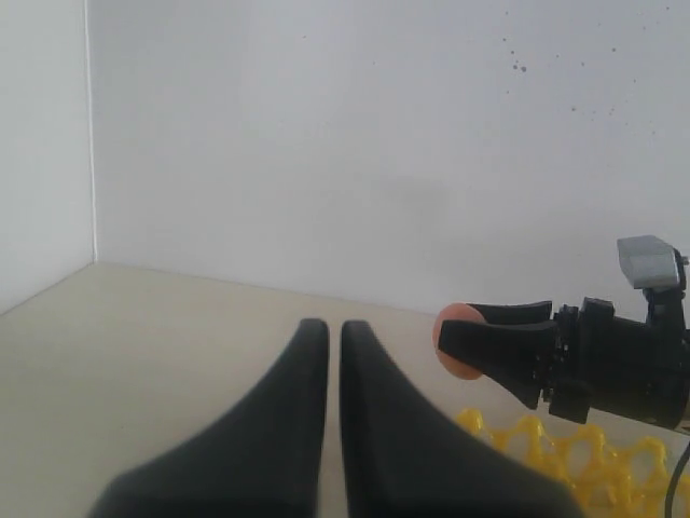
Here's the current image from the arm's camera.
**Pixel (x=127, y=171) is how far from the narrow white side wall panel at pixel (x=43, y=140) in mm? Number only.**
110

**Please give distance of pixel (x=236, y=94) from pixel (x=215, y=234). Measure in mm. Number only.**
186

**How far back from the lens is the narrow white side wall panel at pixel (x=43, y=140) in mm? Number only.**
600

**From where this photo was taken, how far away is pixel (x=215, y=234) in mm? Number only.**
706

